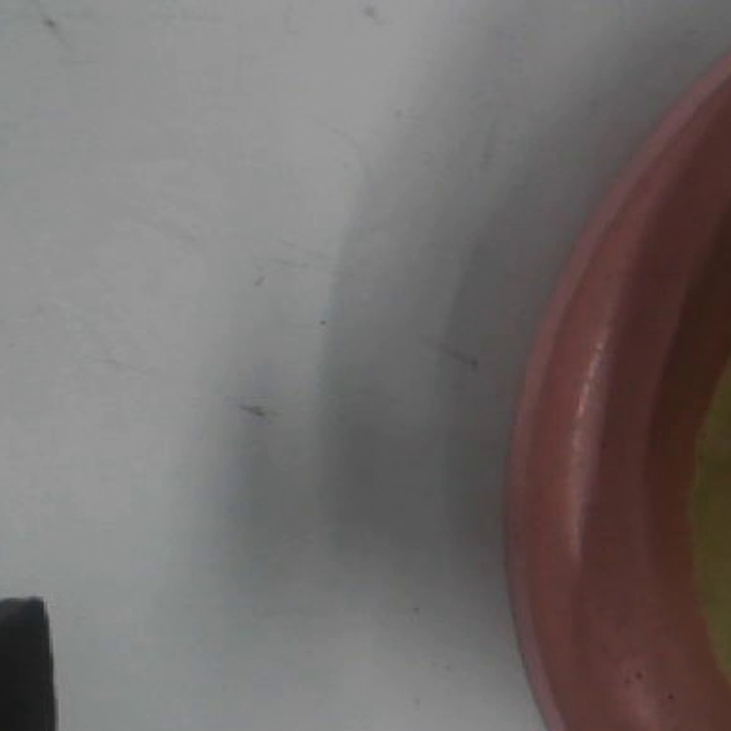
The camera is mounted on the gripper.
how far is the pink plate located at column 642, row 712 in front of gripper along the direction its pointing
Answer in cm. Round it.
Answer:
Roughly 6 cm.
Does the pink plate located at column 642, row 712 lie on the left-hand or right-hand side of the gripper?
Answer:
right
